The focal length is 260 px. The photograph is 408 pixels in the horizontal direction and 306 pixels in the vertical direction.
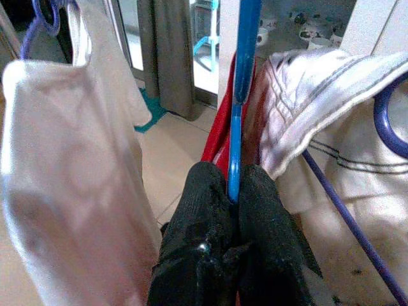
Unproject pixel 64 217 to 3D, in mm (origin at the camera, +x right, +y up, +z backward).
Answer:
(-128, -62, -235)

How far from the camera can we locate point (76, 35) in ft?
0.97

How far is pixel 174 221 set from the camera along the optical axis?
0.220 feet

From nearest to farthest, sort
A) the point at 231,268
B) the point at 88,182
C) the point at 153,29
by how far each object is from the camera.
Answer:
the point at 231,268 → the point at 88,182 → the point at 153,29

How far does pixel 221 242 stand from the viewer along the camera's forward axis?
0.205 feet

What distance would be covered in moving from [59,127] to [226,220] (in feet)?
0.75

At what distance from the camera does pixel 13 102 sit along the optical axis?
0.609 ft

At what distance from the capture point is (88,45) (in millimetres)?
295

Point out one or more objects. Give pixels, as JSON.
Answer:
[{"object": "blue hanger", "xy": [235, 146]}]

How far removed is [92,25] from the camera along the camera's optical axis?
312 mm

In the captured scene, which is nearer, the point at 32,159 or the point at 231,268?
the point at 231,268

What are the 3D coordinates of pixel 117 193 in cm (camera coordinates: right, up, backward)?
(-11.8, -6.0, -35.1)

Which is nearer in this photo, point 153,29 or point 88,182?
point 88,182

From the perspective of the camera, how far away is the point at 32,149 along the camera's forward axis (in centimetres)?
20.5

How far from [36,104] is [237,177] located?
0.661ft

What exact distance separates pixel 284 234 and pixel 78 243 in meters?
0.25

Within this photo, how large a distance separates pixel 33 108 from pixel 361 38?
0.55 metres

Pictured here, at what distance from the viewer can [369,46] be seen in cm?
49.4
